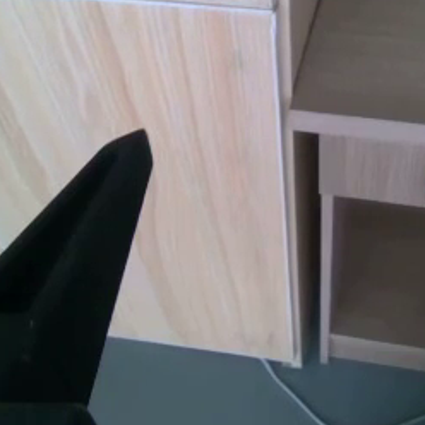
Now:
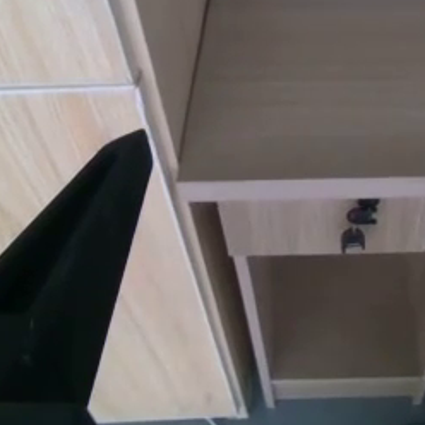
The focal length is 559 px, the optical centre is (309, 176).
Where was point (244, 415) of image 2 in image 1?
[298, 364]
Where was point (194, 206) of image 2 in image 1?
[297, 136]
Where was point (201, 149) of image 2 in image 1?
[313, 85]
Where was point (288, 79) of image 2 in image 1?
[397, 37]
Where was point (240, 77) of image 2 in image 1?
[353, 30]
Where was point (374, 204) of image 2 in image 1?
out of view
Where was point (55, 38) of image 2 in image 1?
out of view
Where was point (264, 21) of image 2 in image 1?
out of view
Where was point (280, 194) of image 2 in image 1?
[378, 134]
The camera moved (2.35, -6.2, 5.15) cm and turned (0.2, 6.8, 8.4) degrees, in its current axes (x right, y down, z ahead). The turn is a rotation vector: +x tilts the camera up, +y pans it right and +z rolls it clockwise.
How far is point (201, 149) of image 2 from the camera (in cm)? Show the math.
Same point in image 1: (313, 85)
Lens distortion: small
Corrected for the turn = (313, 85) rotated by (-0.2, -6.8, -8.4) degrees = (233, 92)
Parallax in y = 92 − 149 = -57 px
Pixels from centre = 92 − 176 = -84 px
Depth = (focal length × move down − pixels from centre × move ahead) ÷ parallax = (559 × (-6.2) − (-84) × 5.15) ÷ (-57) = (-3465.8 − (-432.6)) ÷ (-57) = -3033.2 ÷ (-57) = 53.2 cm
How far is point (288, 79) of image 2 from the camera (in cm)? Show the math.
Same point in image 1: (397, 37)
Lens distortion: small
Corrected for the turn = (397, 37) rotated by (-0.2, -6.8, -8.4) degrees = (309, 34)
Parallax in y = 34 − 79 = -45 px
Pixels from centre = 34 − 176 = -142 px
Depth = (focal length × move down − pixels from centre × move ahead) ÷ parallax = (559 × (-6.2) − (-142) × 5.15) ÷ (-45) = (-3465.8 − (-731.3)) ÷ (-45) = -2734.5 ÷ (-45) = 60.8 cm
